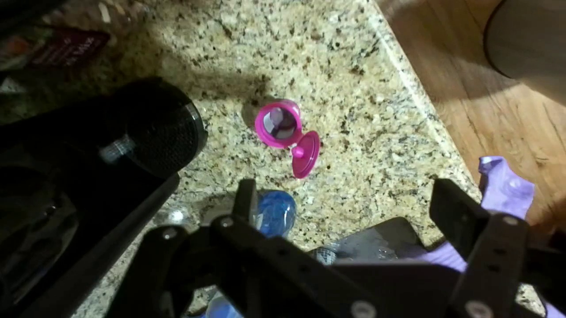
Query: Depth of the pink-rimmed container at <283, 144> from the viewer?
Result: 0.366 m.
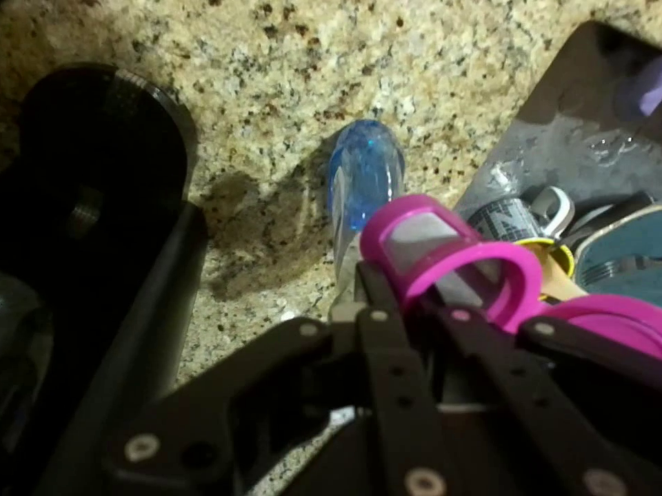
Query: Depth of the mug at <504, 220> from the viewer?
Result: 0.569 m.
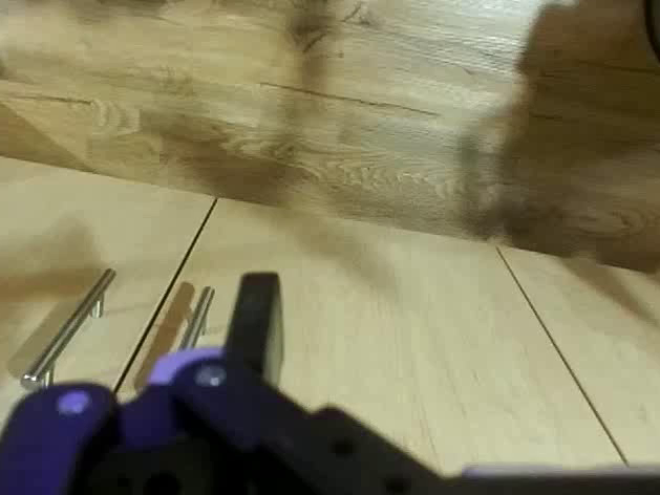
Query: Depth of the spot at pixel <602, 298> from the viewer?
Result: 0.748 m.
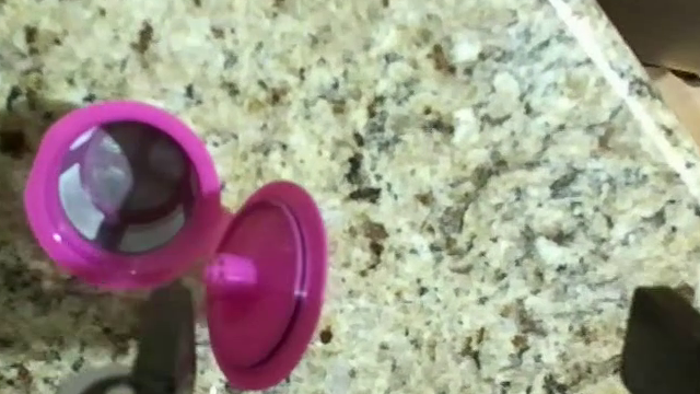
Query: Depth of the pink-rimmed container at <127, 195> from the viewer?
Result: 0.228 m.
